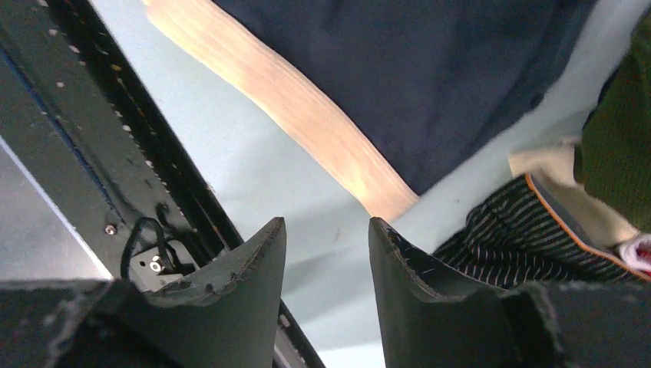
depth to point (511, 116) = 20.5 cm
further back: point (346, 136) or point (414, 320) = Point (346, 136)
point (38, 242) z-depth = 33.2 cm
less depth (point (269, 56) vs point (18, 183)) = Point (269, 56)
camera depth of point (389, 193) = 24.1 cm
